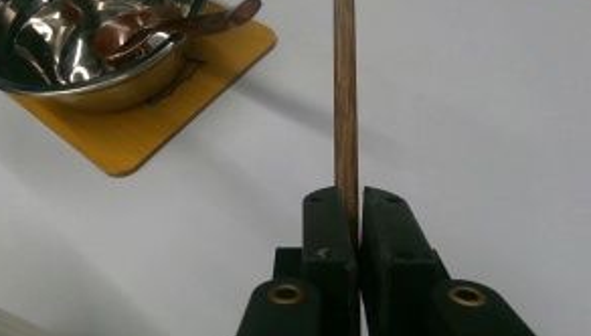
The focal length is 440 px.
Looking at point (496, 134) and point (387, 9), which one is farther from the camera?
point (387, 9)

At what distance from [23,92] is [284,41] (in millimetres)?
155

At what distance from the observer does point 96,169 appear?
253 mm

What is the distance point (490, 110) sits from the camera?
0.25 meters

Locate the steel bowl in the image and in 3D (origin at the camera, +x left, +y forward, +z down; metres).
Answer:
(86, 17), at (0.139, 0.300, -0.100)

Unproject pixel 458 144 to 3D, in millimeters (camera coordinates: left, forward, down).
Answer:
(-88, 235, -12)

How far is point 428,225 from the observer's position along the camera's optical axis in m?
0.21

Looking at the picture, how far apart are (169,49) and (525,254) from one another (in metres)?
0.20

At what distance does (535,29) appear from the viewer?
0.28 metres

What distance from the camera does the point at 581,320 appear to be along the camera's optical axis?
7.00 inches

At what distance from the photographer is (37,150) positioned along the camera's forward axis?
0.27m

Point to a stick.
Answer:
(345, 77)

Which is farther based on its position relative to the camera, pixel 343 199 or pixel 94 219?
pixel 94 219

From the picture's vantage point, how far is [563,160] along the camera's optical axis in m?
0.22

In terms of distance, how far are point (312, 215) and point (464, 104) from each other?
0.19 meters

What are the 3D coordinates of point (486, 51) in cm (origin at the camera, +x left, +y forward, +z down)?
(-11.8, 27.2, -7.2)

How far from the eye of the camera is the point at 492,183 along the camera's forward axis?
22.0 centimetres

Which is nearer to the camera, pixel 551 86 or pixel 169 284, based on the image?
pixel 169 284

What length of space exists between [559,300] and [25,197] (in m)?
0.28
